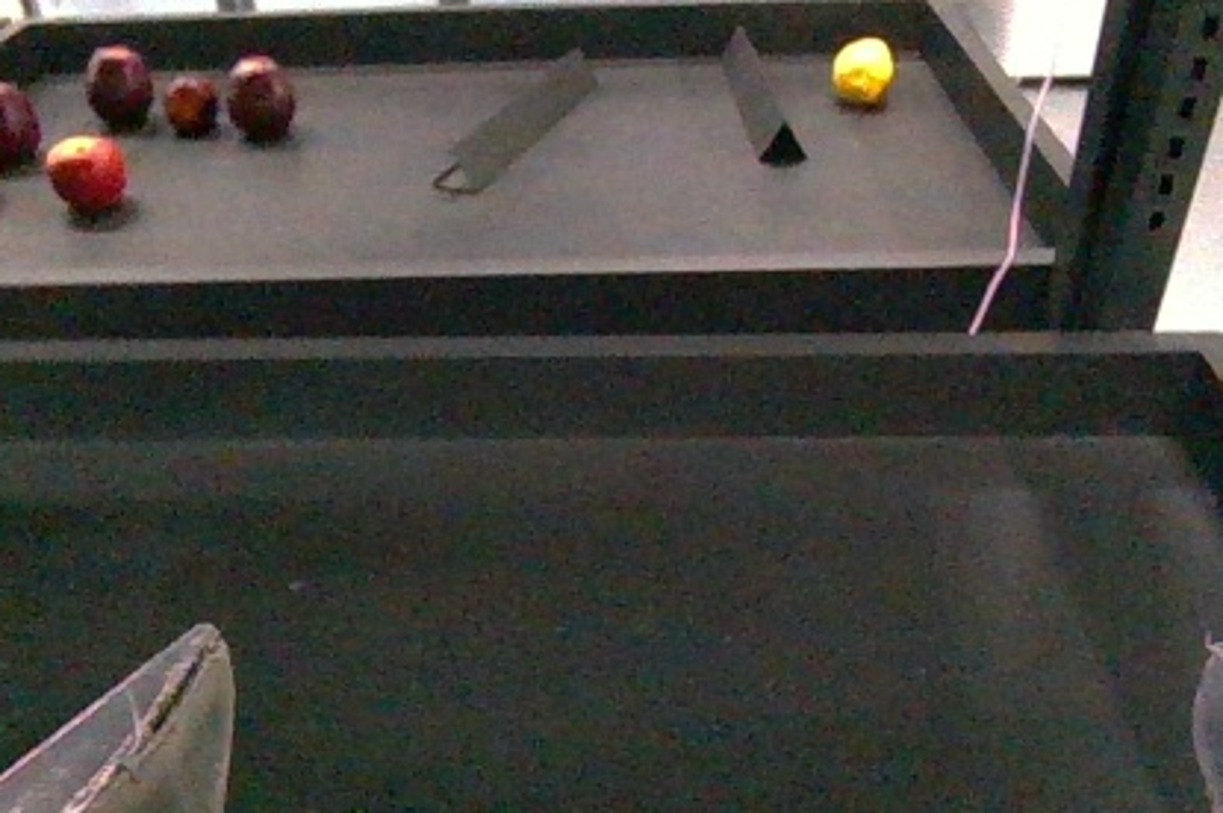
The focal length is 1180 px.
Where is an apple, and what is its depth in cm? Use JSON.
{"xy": [89, 163], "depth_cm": 114.6}
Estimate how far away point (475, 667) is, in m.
0.653
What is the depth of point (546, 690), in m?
0.638
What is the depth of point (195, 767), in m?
0.090
